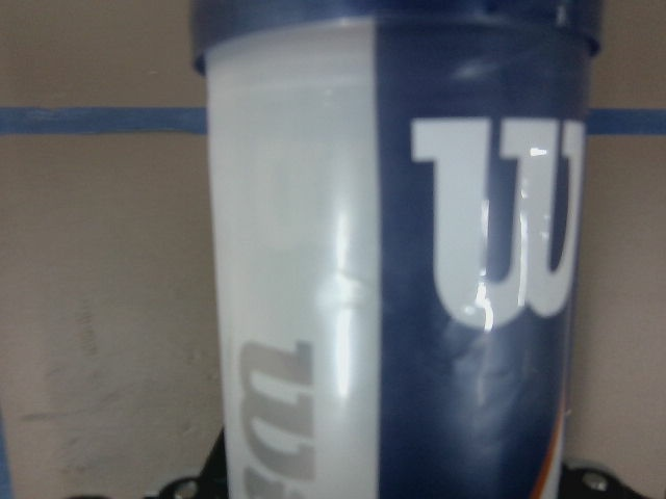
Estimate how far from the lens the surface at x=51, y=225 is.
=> 7.2 in
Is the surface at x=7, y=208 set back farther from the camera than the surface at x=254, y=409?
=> Yep
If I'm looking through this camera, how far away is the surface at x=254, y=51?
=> 5.1 in
